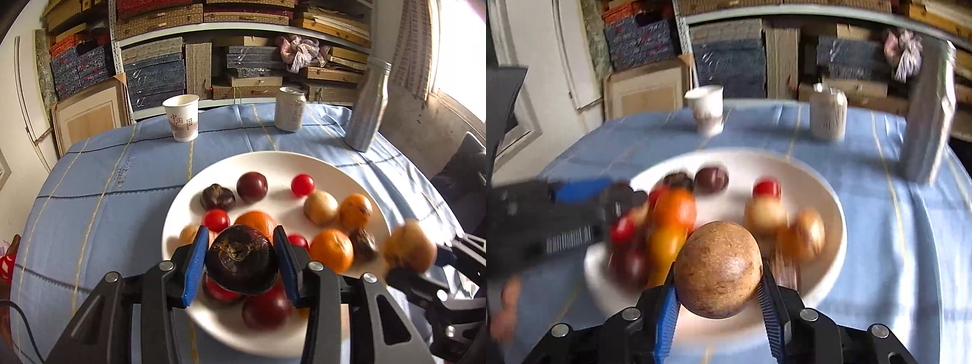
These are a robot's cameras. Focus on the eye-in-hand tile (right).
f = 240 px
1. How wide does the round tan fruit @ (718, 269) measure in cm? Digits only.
3.9
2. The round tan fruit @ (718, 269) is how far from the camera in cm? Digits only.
10.1
